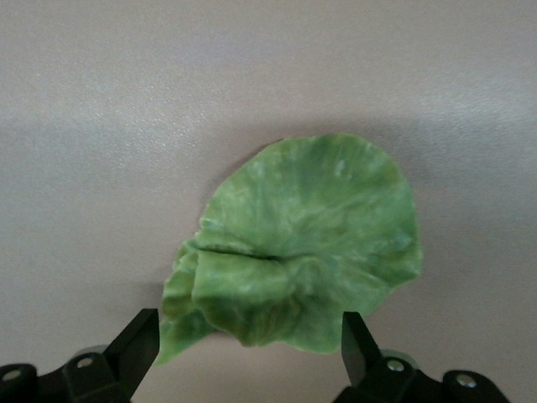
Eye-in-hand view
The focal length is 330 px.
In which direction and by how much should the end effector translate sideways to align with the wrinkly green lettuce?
Lining my fingers up with the wrinkly green lettuce takes a sideways move of 1 in right.
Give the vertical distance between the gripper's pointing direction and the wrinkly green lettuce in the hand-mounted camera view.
To bring the jaws onto the wrinkly green lettuce vertically in the wrist view, the gripper should travel 2 in up.
